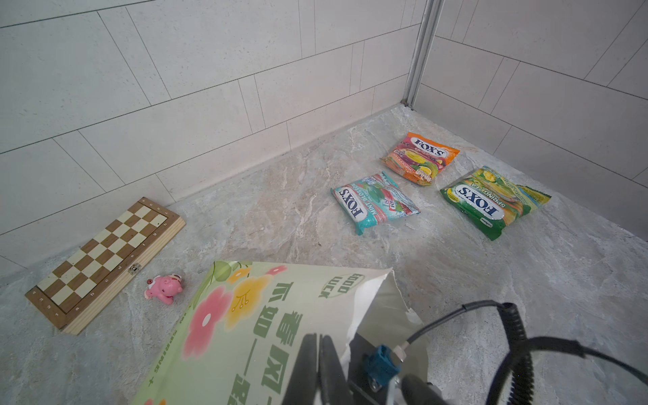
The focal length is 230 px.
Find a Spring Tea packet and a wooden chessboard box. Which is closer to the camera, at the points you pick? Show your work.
Spring Tea packet: pixel (493, 201), depth ≈ 45.1 cm
Wooden chessboard box: pixel (82, 286), depth ≈ 39.2 cm
Compare the depths: 39.2 < 45.1
Answer: wooden chessboard box
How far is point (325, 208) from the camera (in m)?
0.509
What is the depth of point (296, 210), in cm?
50.9
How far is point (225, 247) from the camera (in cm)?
46.0
